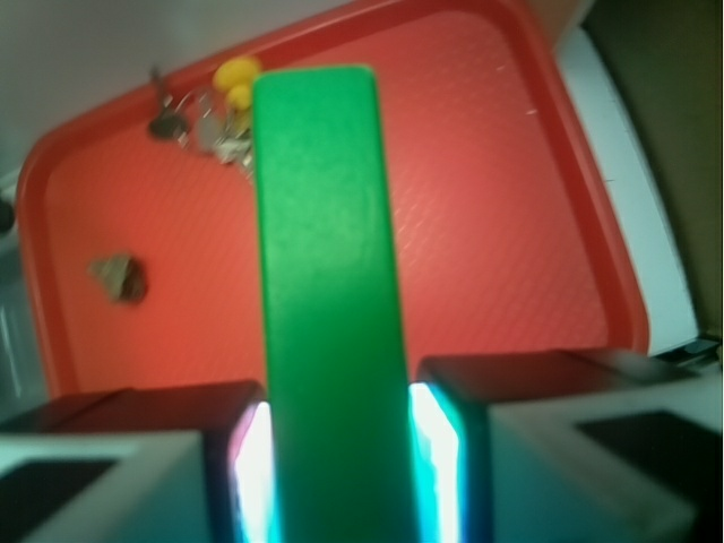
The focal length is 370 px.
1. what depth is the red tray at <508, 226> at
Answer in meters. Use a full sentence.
From the lens, the red tray at <508, 226> is about 0.25 meters away.
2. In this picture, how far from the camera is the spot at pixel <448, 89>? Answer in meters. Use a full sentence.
The spot at pixel <448, 89> sits 0.26 meters from the camera.
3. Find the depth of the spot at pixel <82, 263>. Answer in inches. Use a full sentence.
In this image, the depth of the spot at pixel <82, 263> is roughly 12 inches.
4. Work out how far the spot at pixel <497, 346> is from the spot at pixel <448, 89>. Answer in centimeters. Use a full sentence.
The distance separating the spot at pixel <497, 346> and the spot at pixel <448, 89> is roughly 18 centimeters.
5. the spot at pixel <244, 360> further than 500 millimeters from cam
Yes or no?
No.
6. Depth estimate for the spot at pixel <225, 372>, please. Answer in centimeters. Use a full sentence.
Looking through the camera, the spot at pixel <225, 372> is about 27 centimeters away.
